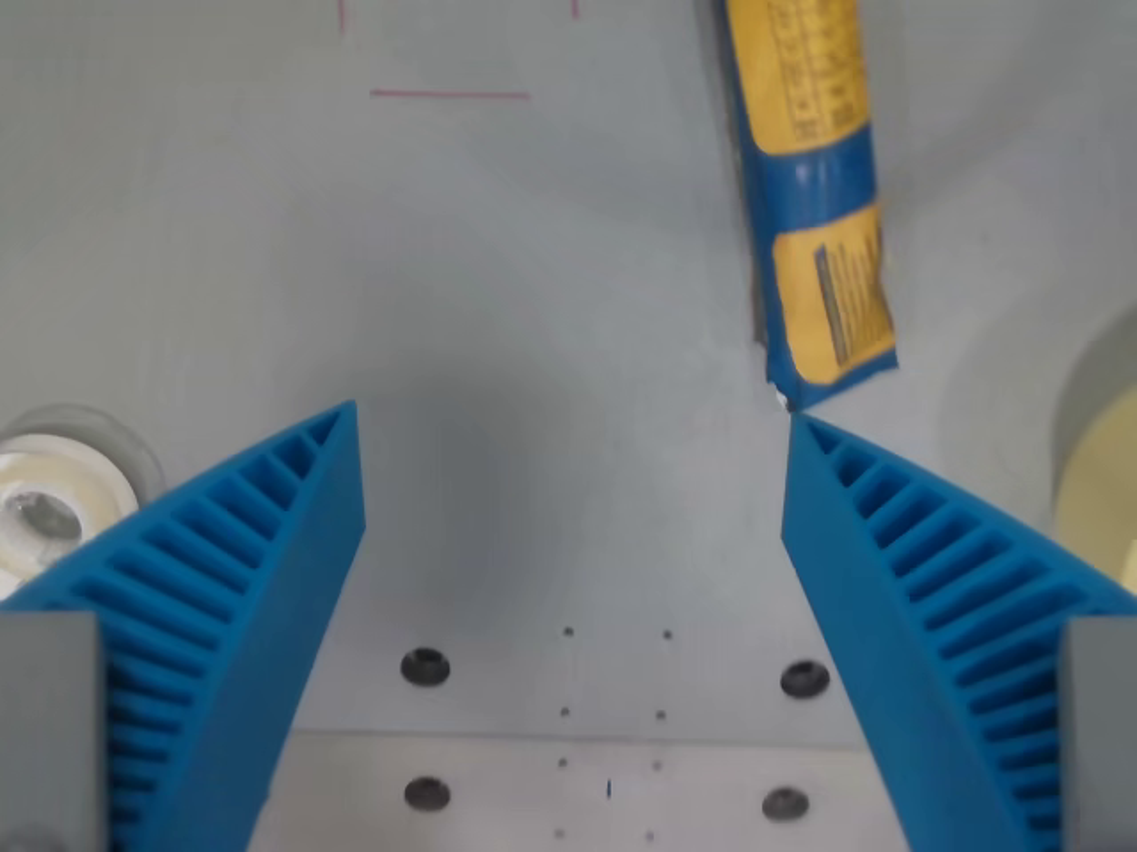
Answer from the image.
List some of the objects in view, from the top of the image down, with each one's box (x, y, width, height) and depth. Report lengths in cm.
- blue and yellow packet: [720, 0, 177, 410]; 27.8 cm
- pale yellow round object: [1055, 387, 82, 206]; 34.2 cm
- white tape roll: [0, 435, 139, 163]; 35.3 cm

